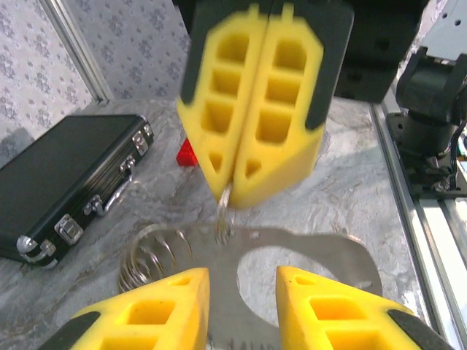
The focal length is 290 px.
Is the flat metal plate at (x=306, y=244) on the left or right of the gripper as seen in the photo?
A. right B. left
A
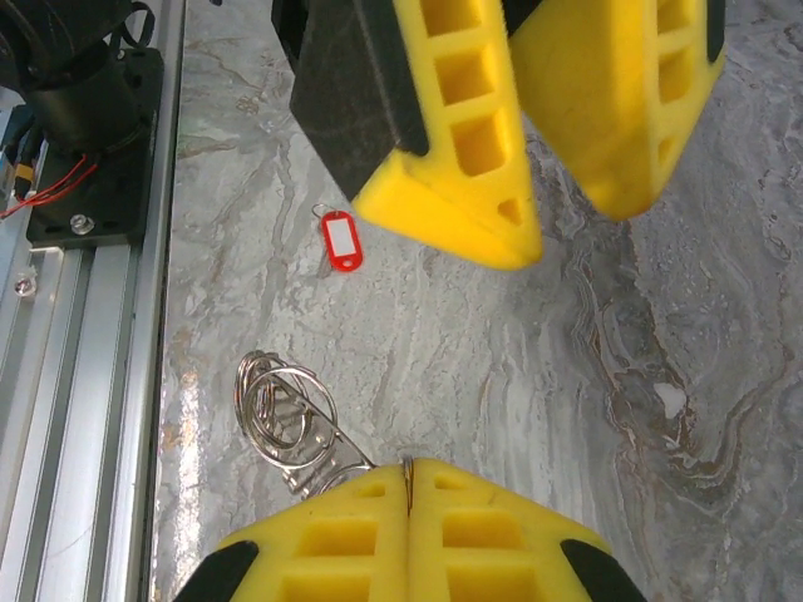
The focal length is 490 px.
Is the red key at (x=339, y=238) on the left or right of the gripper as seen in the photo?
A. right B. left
B
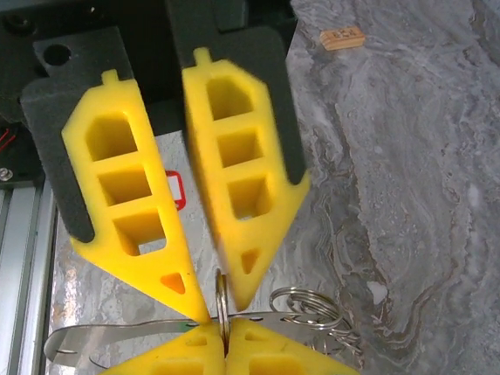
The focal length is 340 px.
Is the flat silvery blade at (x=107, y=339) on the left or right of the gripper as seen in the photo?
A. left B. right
A
